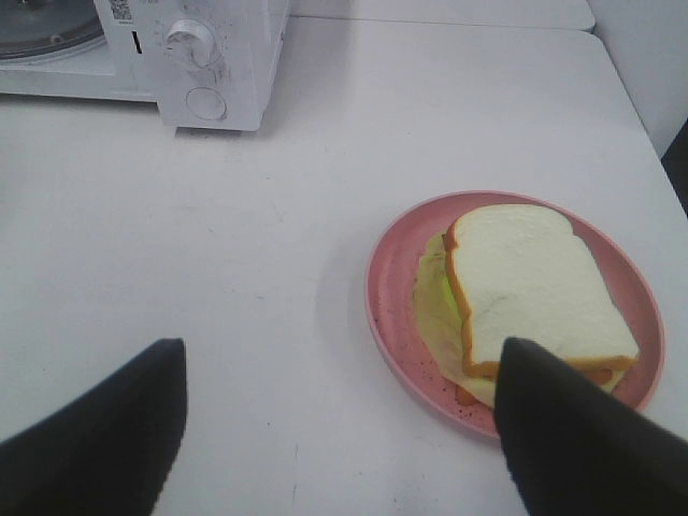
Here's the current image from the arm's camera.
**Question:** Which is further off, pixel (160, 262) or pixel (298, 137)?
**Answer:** Pixel (298, 137).

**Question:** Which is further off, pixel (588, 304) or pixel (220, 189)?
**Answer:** Pixel (220, 189).

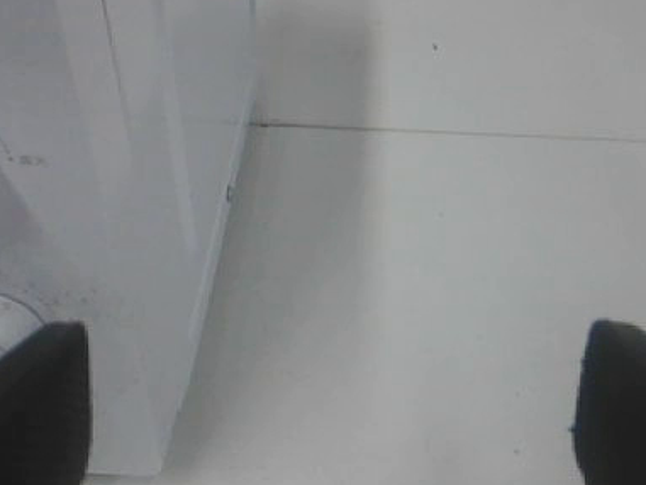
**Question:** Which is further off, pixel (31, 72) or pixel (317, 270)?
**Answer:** Pixel (317, 270).

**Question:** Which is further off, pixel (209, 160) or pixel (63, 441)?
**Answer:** Pixel (209, 160).

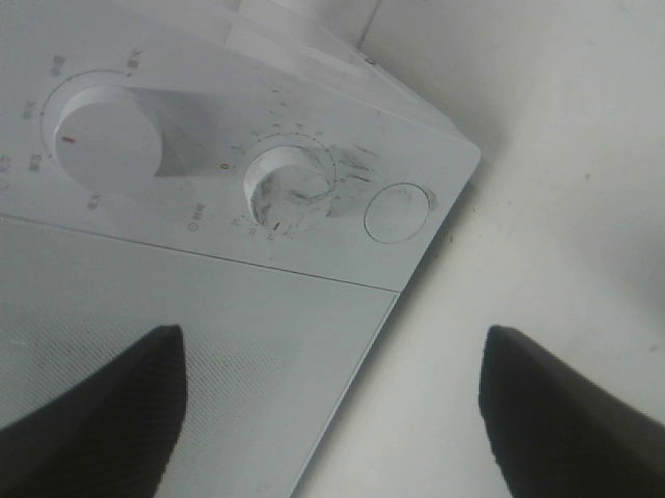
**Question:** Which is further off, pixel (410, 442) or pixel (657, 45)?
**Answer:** Pixel (410, 442).

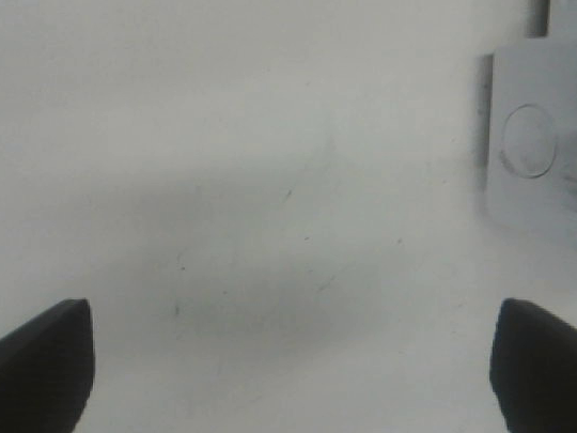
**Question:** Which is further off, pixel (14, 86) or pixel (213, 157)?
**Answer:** Pixel (213, 157).

